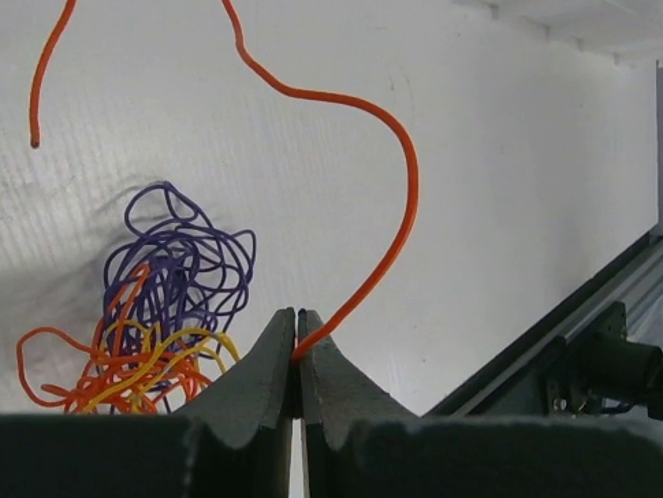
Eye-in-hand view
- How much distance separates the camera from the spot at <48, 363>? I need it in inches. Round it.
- Maybe 8 in.
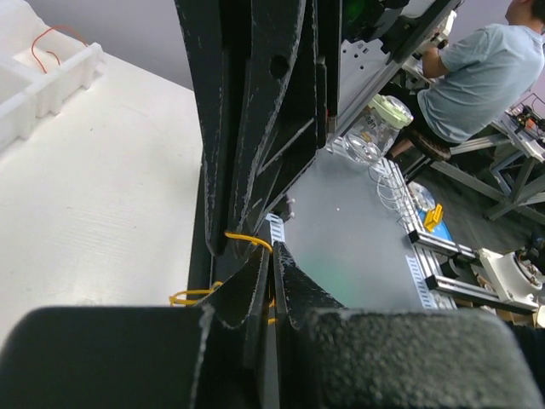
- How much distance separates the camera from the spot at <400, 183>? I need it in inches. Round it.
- Maybe 39 in.
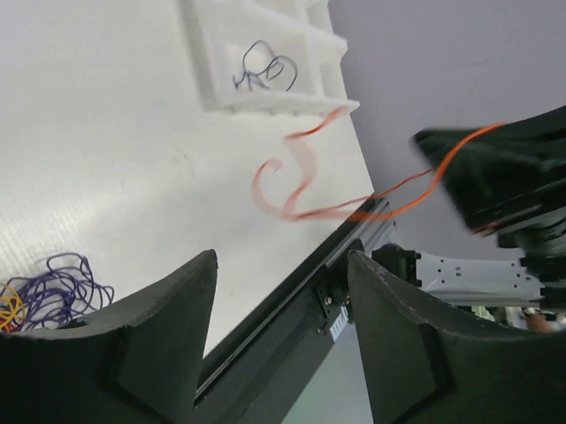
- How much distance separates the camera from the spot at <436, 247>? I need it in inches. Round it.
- Maybe 35 in.
